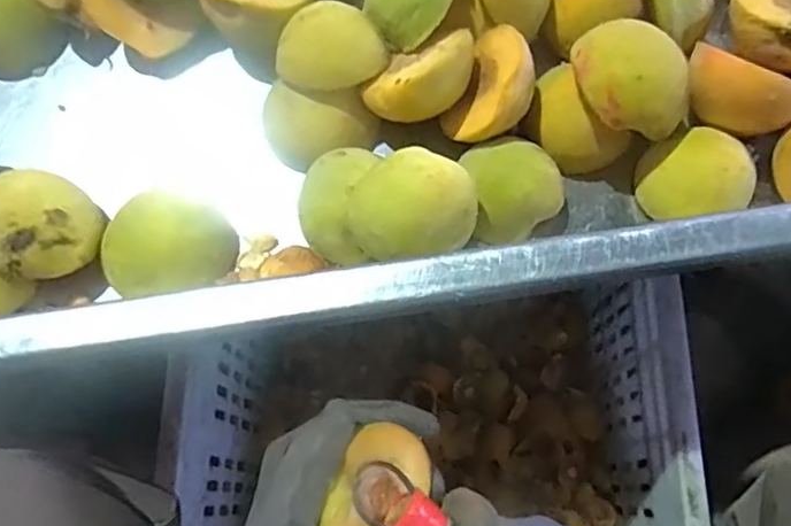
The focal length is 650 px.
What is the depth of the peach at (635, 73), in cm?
31.2
